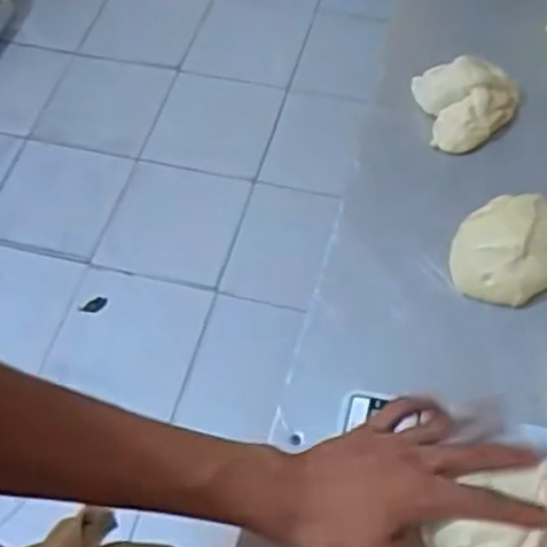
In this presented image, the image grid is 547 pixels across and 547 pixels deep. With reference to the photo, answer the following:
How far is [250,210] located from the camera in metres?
1.90

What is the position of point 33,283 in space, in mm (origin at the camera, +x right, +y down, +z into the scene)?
(-539, 19, 1794)

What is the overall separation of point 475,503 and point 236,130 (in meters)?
1.65

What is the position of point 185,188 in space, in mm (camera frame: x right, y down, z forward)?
(-218, -213, 1932)

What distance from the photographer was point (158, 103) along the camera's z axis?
2.06 metres

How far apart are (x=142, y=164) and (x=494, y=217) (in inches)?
54.66

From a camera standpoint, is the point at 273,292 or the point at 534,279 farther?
the point at 273,292

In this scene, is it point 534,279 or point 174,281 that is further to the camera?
point 174,281

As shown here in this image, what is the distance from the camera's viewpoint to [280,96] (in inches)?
82.27

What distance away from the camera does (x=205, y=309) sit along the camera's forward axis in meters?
1.73

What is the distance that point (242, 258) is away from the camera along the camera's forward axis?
1.81 m

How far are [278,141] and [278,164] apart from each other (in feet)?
0.25

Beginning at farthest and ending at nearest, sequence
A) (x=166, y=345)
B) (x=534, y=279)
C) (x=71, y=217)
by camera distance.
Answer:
(x=71, y=217), (x=166, y=345), (x=534, y=279)

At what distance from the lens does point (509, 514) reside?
510 mm

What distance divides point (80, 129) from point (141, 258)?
439mm

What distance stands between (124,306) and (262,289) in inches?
11.96

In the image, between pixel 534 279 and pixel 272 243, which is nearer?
pixel 534 279

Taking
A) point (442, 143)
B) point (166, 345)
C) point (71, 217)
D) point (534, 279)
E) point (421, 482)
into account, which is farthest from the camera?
point (71, 217)

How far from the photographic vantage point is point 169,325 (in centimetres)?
171.0

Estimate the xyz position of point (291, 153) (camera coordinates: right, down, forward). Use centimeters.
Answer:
(4.8, -31.3, 200.2)

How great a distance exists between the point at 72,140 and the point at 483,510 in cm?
168.0

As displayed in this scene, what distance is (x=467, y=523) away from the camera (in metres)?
0.51

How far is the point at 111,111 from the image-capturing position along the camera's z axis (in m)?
2.05
